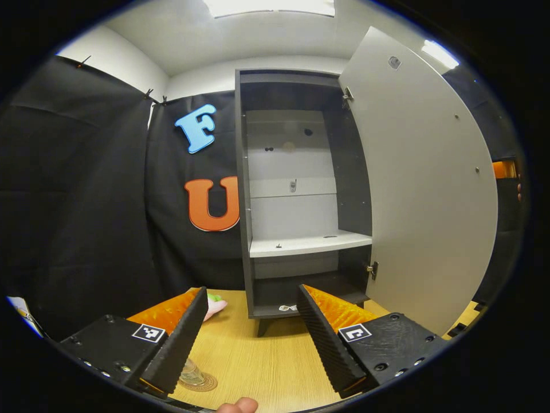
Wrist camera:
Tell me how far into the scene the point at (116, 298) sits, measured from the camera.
Somewhere near 512 millimetres.
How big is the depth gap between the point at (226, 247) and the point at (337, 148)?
Roughly 202 millimetres farther from the camera.
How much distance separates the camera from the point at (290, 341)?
Depth: 402 millimetres.
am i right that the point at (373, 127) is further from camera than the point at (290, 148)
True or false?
False.
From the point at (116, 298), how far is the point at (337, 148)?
1241 millimetres
